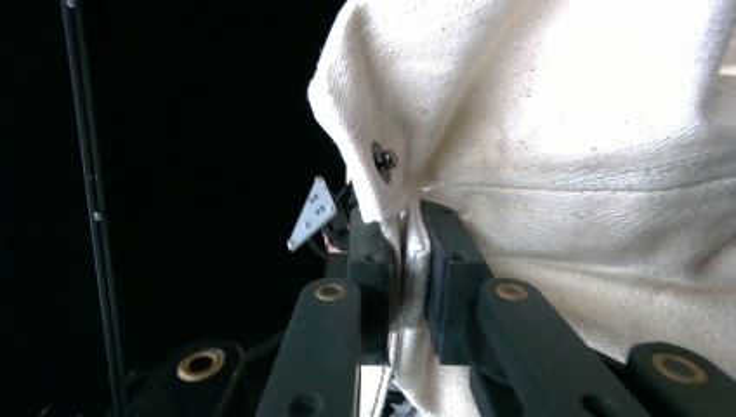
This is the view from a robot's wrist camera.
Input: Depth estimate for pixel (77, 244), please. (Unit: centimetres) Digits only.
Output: 103.0
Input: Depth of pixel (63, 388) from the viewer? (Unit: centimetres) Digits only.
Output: 112.5
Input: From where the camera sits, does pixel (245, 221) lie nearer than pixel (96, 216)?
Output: No.
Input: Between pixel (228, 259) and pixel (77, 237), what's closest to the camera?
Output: pixel (77, 237)
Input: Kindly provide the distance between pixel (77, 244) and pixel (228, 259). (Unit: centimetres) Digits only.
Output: 40.8
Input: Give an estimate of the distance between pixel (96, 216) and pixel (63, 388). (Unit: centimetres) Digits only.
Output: 55.5
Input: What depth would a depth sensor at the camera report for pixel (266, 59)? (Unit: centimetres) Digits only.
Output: 114.3
